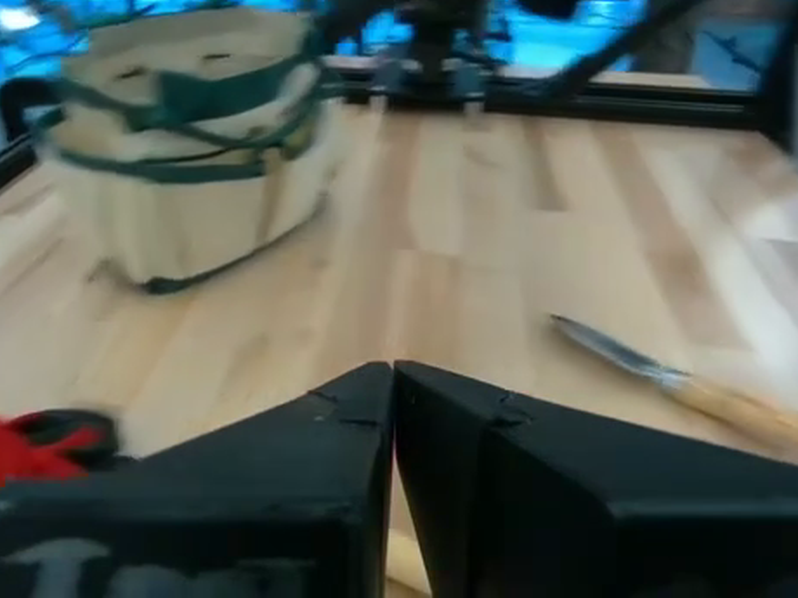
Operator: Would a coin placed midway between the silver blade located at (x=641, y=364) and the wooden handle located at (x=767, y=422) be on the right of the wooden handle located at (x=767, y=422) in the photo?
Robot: no
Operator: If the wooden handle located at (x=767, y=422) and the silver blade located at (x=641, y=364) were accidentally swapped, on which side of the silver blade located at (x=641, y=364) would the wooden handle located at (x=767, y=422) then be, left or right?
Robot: left
